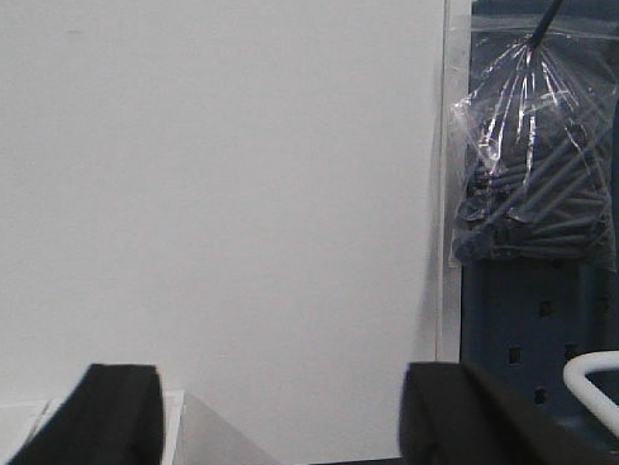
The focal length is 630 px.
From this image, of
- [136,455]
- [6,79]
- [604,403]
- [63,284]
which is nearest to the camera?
[136,455]

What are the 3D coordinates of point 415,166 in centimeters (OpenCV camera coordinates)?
(12.3, -7.6, 73.3)

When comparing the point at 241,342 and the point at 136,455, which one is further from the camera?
the point at 241,342

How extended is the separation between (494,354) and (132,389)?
712mm

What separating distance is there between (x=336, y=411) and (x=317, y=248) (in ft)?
0.690

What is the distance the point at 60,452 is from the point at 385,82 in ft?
2.185

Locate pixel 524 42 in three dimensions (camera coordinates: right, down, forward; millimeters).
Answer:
(225, -200, 675)

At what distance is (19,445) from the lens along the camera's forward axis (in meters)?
0.708

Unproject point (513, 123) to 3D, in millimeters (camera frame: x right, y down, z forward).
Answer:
(211, -113, 666)

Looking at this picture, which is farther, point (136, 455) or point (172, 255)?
point (172, 255)

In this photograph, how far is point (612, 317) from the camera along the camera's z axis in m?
0.765

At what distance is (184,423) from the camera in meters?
0.758

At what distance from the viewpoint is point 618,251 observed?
2.456 ft

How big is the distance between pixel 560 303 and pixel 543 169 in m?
0.184

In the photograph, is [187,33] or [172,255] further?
[172,255]

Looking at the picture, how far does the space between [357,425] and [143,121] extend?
1.483 feet

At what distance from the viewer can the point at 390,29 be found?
69.7 cm

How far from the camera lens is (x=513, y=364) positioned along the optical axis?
2.505 feet

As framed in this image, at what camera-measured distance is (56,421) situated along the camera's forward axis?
9.1cm

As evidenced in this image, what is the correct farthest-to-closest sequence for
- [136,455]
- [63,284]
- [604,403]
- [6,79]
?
1. [63,284]
2. [6,79]
3. [604,403]
4. [136,455]

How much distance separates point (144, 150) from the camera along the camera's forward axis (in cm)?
68.8

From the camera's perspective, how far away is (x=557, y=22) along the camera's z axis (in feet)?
2.205

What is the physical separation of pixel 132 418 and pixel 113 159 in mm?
632
